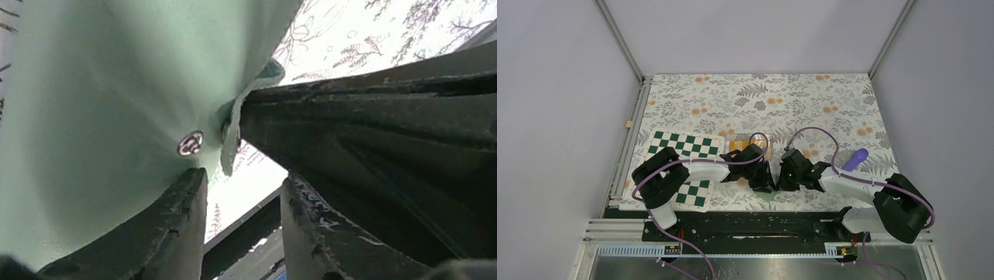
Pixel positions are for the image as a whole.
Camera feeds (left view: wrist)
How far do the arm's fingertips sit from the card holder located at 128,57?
approx 6.1 centimeters

